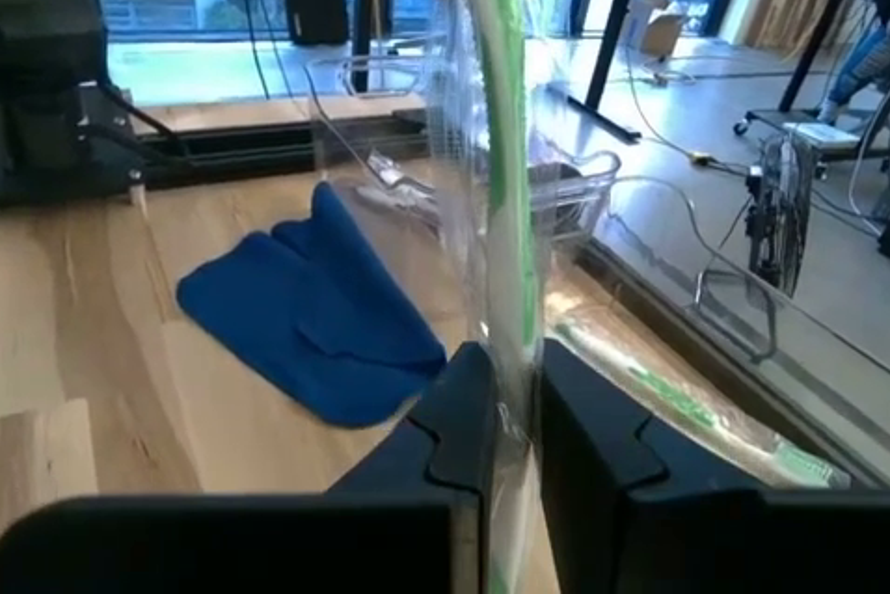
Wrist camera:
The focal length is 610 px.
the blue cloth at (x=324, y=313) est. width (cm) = 11
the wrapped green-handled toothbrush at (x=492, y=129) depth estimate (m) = 0.10
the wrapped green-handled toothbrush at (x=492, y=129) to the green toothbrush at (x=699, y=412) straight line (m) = 0.34
